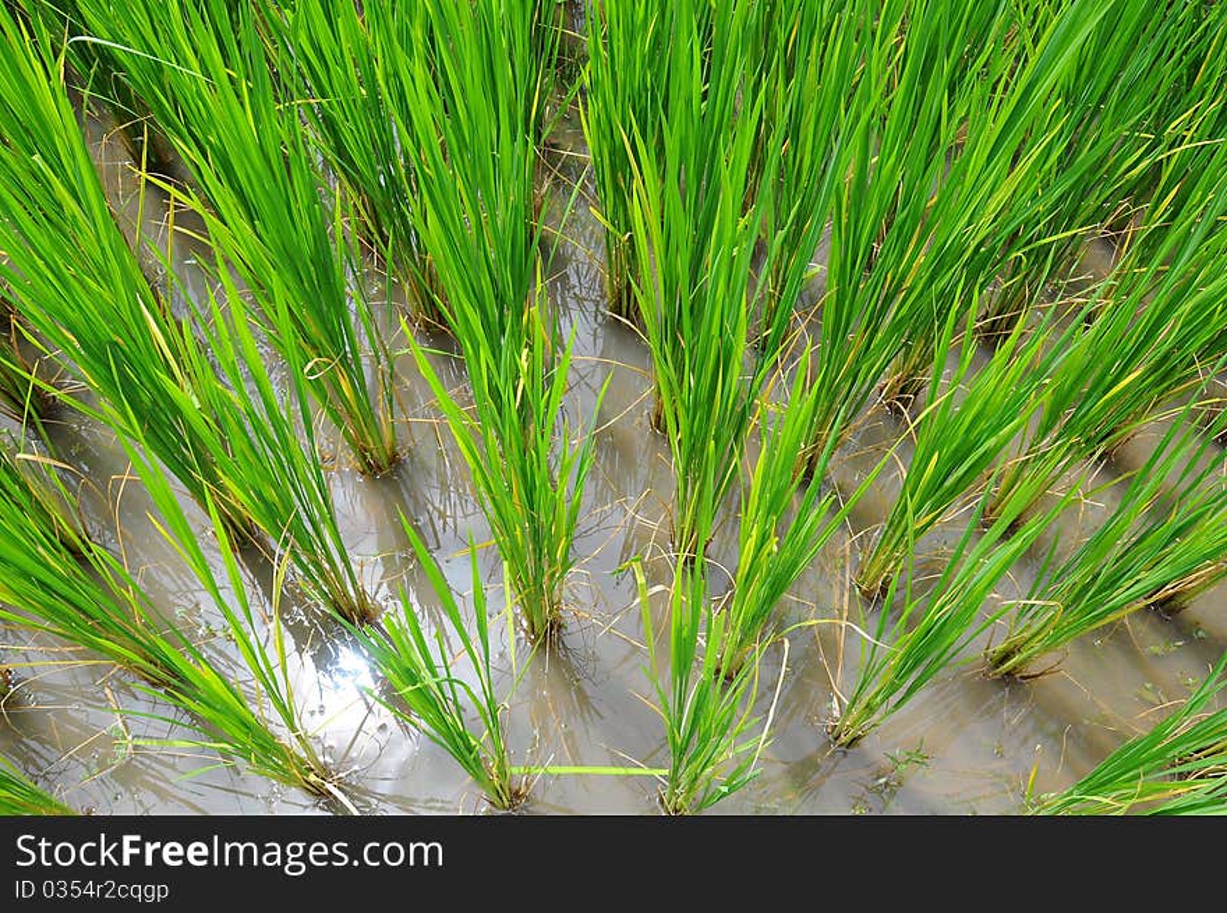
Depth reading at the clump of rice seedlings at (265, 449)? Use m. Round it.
1.3 m
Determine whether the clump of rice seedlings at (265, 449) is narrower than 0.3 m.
Yes
